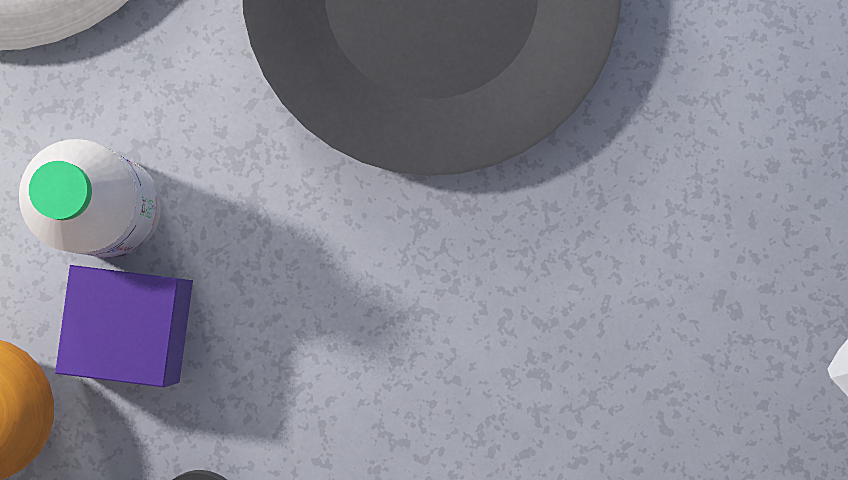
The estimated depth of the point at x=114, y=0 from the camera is 97.6 centimetres.
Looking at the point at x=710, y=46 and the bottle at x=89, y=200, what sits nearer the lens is the bottle at x=89, y=200.
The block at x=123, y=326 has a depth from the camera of 92.7 centimetres.
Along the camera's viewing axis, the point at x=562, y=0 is 98.8 centimetres out.
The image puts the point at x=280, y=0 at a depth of 98.2 centimetres.
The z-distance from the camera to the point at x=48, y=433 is 94.9 centimetres.
